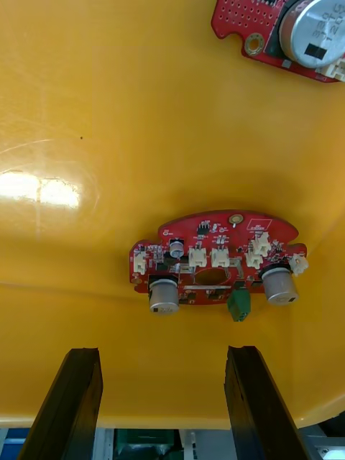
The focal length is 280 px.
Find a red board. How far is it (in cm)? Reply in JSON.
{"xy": [190, 284], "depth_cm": 16.6}
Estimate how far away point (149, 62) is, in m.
0.093
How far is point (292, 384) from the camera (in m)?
0.159
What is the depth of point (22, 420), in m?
0.126
